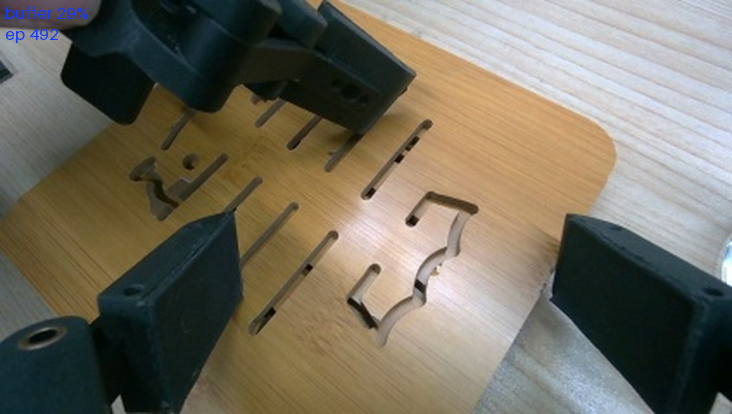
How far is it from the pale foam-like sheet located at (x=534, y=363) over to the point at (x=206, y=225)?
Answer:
91 mm
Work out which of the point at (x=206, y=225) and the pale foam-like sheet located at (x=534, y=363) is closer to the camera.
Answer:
The point at (x=206, y=225)
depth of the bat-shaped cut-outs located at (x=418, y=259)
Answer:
104 mm
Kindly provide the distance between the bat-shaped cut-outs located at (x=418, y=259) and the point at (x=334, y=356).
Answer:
34 mm
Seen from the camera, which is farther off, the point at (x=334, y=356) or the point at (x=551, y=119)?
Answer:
The point at (x=551, y=119)
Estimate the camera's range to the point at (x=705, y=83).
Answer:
137 mm
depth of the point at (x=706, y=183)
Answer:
120 mm
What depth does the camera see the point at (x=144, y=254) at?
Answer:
96 mm
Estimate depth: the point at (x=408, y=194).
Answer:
112 mm
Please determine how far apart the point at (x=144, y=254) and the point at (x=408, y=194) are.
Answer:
73 mm
